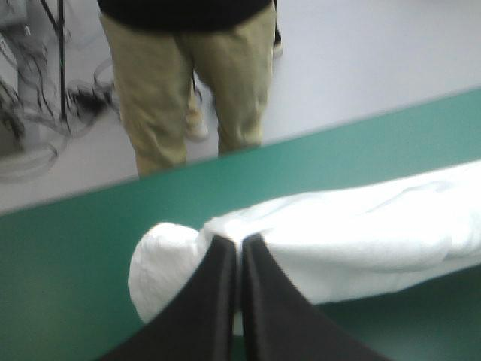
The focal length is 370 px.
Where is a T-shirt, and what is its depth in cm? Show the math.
Pixel: (169, 15)
Endpoints: (108, 15), (252, 15)
Size in the image = 252 - 108 = 144 px
True size ≈ 26.9 cm
Depth = focal length * true size / size in the image = 370 * 26.9 / 144 = 69.1 cm
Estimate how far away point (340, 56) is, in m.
1.995
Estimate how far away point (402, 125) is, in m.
0.549
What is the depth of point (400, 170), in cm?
49.3
